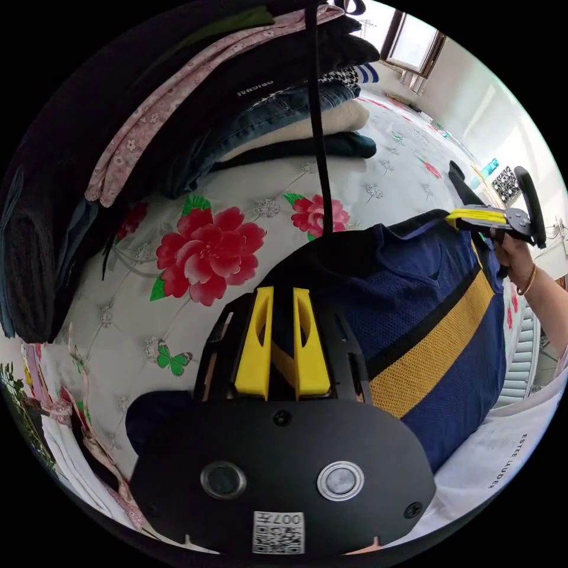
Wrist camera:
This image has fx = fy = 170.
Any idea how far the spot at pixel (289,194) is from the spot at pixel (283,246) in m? Around 0.112 meters
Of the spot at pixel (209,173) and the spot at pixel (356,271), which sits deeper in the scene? The spot at pixel (209,173)
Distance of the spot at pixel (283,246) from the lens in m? Around 0.255 meters
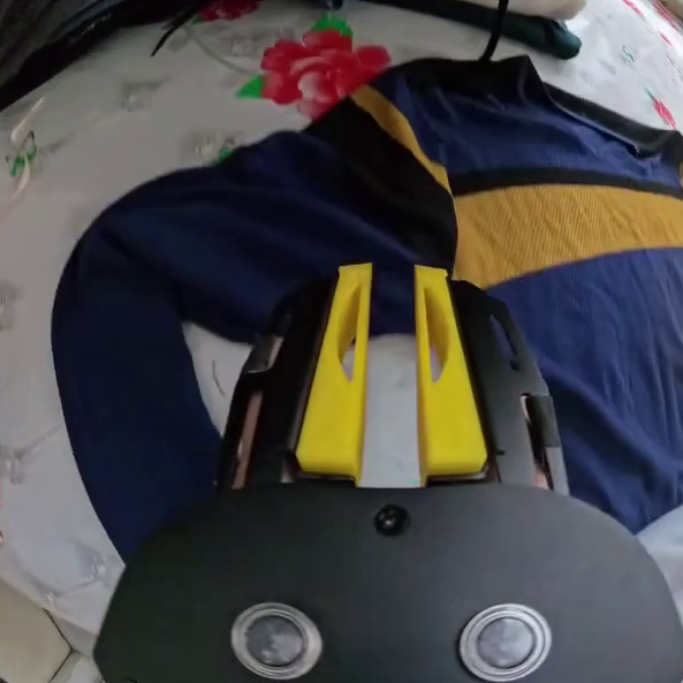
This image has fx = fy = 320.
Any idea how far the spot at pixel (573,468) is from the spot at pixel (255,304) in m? Around 0.358 meters
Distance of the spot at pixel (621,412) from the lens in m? Around 0.295 meters
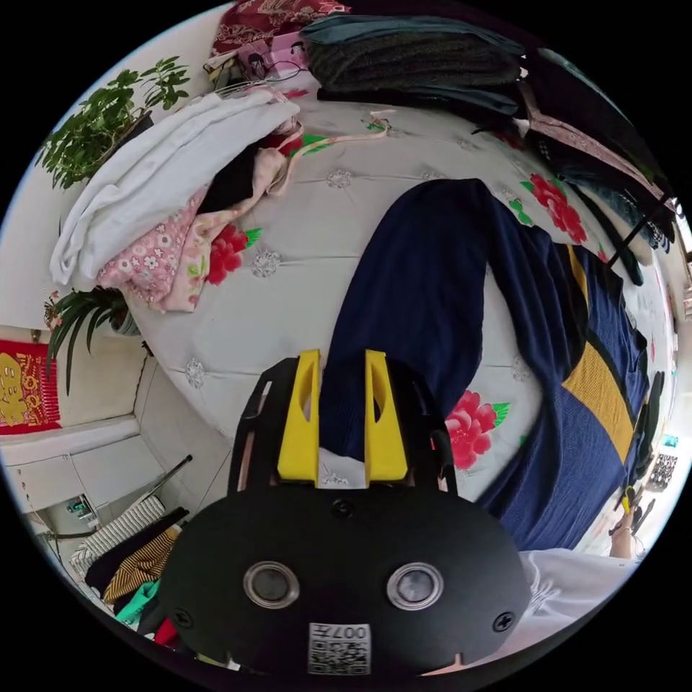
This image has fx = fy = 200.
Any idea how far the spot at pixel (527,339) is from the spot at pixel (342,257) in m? Around 0.255 meters
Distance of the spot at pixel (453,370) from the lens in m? Around 0.210 meters
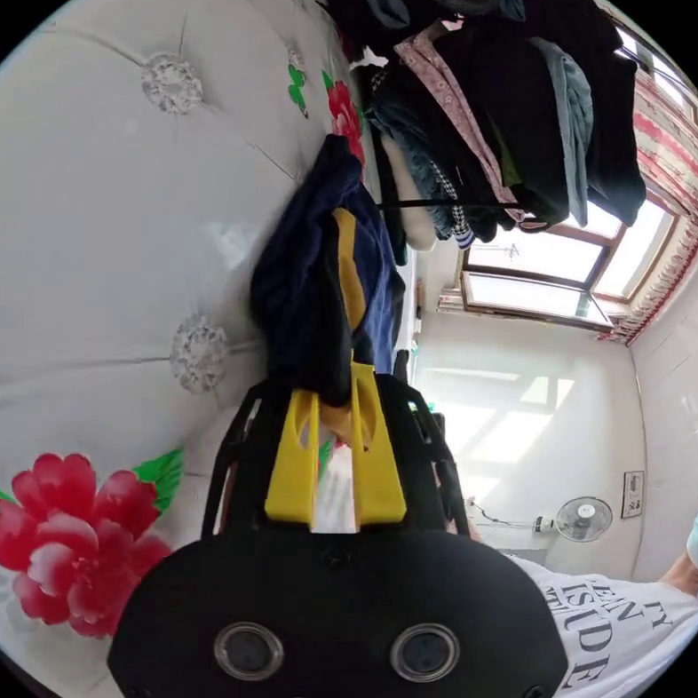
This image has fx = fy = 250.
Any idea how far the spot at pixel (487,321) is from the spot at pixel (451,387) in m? Around 0.993 meters
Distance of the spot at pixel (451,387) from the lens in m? Around 2.763 meters
